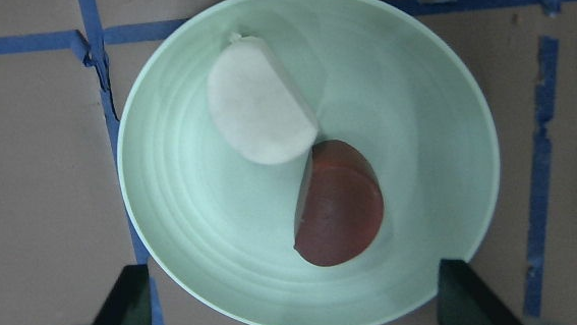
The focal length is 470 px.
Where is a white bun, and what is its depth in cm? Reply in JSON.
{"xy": [258, 112], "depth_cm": 23.6}
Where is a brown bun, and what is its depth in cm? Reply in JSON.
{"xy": [339, 202], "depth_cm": 23.2}
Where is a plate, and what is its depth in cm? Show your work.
Pixel: (414, 114)
Edges: (181, 287), (434, 33)
Apparent span = √((434 - 181)² + (287 - 33)²) = 359 px
Physical span ≈ 19.6 cm
Distance = focal length × physical span / apparent span = 470 × 19.6 / 359 = 25.7 cm
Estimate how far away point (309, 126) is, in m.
0.236
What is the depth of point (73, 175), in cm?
29.3
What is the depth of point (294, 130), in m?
0.237
